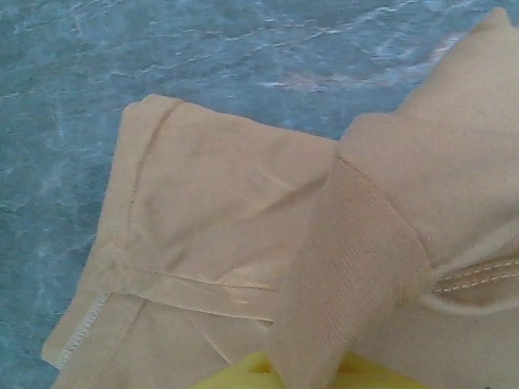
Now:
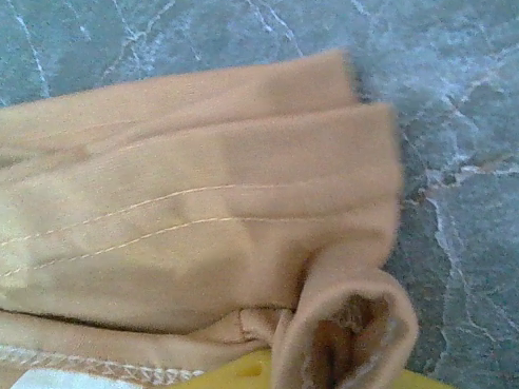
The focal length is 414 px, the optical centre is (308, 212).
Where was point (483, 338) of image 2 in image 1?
out of view
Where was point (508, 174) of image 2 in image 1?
out of view
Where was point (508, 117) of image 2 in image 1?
out of view
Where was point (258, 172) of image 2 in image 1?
out of view
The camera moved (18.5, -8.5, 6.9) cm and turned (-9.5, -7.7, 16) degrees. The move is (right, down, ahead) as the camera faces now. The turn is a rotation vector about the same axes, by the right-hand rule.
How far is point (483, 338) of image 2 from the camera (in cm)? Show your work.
In image 1: out of view, so can't triangulate
Depth by eye: about 8.2 cm
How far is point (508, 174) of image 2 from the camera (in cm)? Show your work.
In image 1: out of view, so can't triangulate
Depth by eye: about 7.7 cm
